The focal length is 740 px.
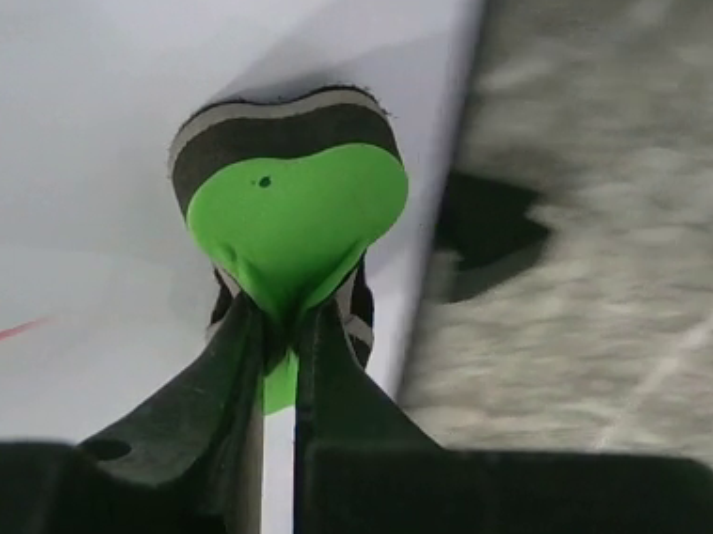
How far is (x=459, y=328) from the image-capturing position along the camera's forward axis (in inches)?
9.21

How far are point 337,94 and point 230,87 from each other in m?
0.018

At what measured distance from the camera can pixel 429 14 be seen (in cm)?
13.0

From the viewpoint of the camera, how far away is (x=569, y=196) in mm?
191

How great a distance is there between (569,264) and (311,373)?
124 millimetres

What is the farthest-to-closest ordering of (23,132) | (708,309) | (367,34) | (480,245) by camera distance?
(708,309)
(480,245)
(367,34)
(23,132)

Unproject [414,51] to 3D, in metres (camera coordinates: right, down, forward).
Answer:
(0.011, -0.039, 0.134)

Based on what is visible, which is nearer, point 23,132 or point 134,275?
point 23,132

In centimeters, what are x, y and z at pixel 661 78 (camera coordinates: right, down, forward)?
(6.7, -4.2, 16.4)

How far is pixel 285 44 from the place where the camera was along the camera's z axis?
118mm

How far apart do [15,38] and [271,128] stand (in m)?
0.039

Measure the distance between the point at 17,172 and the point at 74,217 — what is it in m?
0.013

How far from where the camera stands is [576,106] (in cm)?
17.2

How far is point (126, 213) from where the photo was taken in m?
0.124

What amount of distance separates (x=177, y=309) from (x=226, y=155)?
0.047 m

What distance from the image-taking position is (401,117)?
14.3 cm

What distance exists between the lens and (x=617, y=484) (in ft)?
0.111

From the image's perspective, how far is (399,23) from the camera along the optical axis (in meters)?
0.128

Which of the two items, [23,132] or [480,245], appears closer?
[23,132]

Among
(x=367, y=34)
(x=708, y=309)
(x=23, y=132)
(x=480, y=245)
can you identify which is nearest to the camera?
(x=23, y=132)

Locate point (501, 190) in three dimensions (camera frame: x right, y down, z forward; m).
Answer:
(0.037, -0.020, 0.190)

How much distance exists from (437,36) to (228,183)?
0.168 ft
